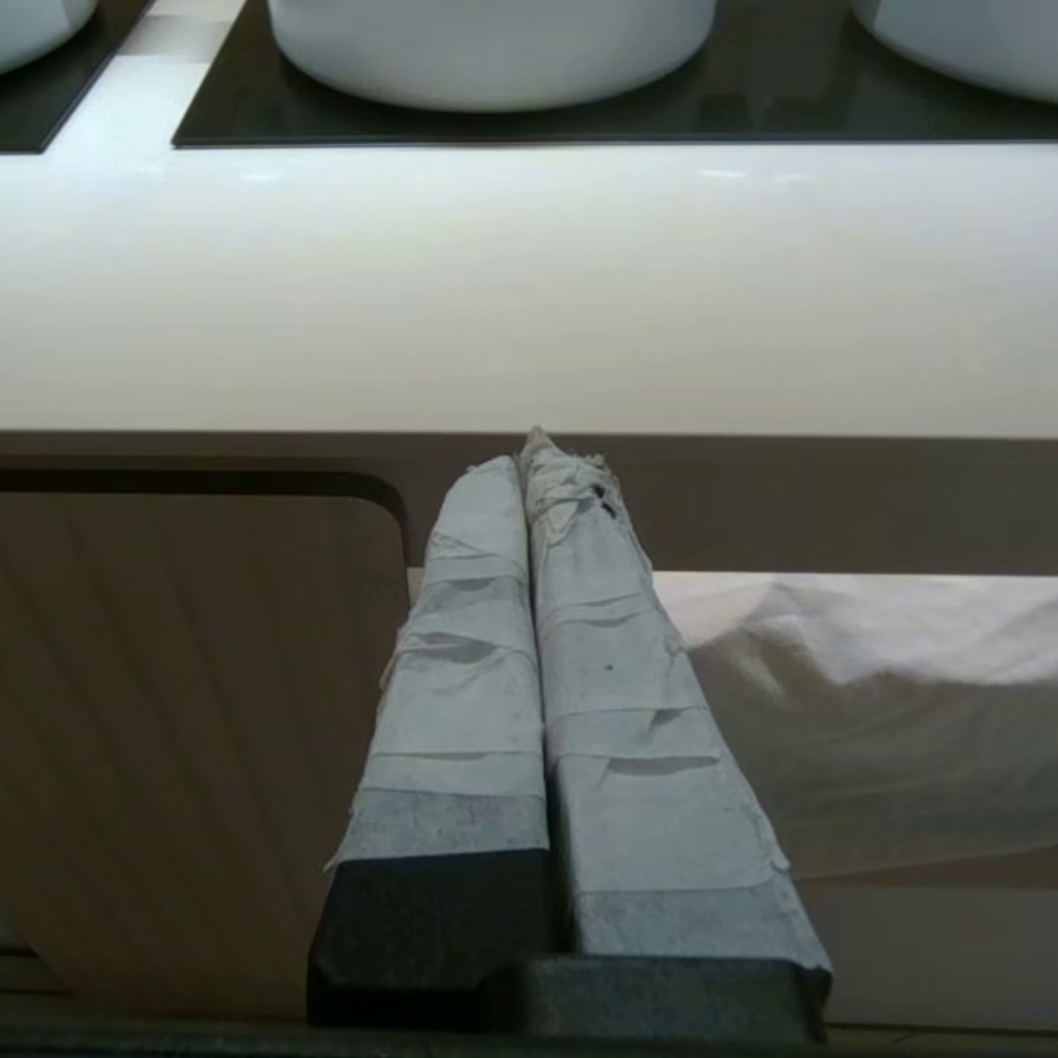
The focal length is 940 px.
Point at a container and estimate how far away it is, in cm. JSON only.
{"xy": [484, 56], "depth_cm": 54.9}
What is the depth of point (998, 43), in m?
0.56
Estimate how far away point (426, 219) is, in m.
0.50
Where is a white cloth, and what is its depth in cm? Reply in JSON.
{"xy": [967, 717], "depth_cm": 66.1}
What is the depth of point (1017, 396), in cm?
38.3
